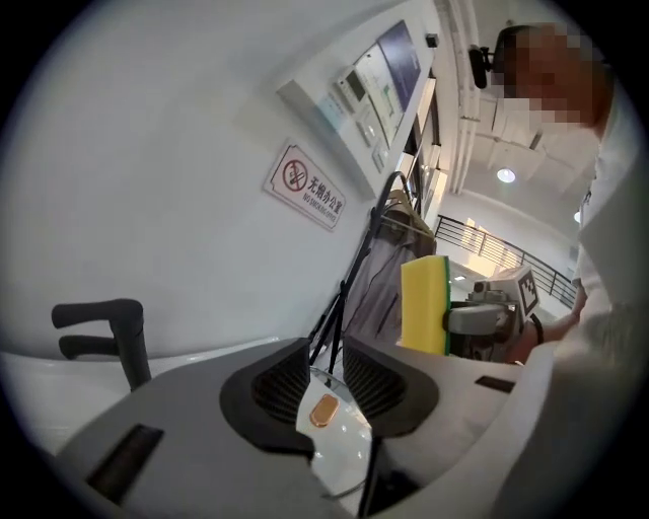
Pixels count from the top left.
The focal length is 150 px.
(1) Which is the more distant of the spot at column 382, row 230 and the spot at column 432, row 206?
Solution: the spot at column 432, row 206
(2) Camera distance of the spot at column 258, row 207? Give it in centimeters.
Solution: about 26.4 cm
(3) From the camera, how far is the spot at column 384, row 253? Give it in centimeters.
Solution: about 72.4 cm
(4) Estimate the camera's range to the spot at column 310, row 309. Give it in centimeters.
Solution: about 51.0 cm
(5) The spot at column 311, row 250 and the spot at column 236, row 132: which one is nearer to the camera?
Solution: the spot at column 236, row 132
